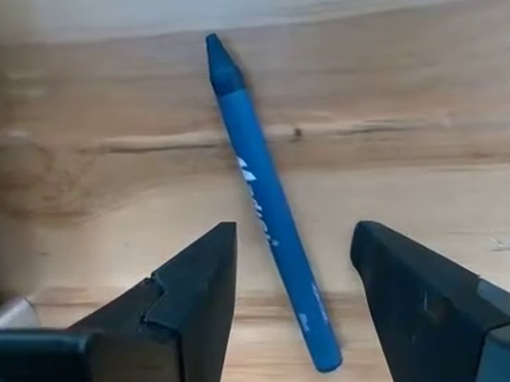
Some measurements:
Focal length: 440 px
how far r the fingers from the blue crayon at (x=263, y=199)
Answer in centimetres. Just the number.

1.7

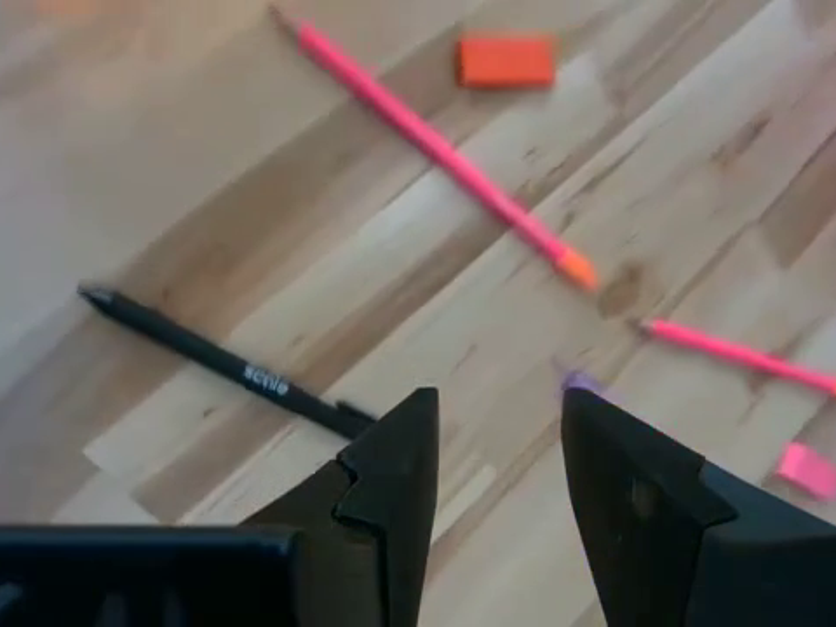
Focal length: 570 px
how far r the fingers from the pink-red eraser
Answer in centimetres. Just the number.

19.8

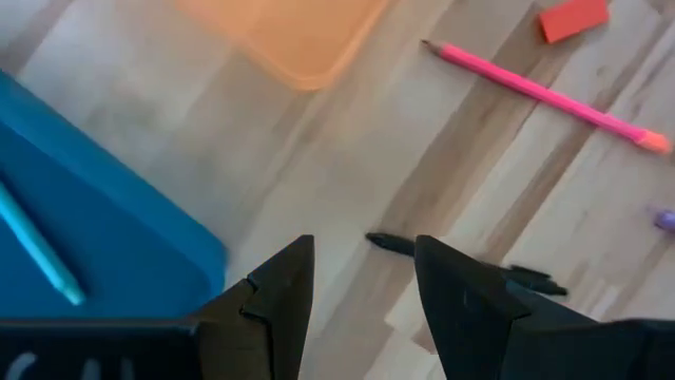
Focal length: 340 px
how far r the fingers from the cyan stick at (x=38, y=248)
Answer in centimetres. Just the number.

20.4

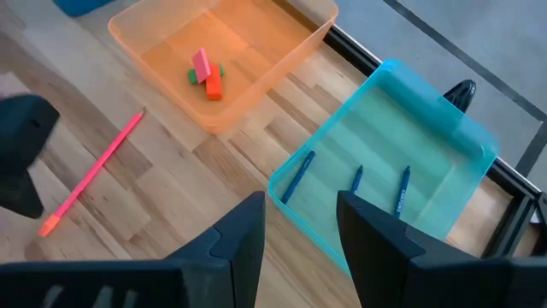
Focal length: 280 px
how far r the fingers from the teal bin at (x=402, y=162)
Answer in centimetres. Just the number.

33.5

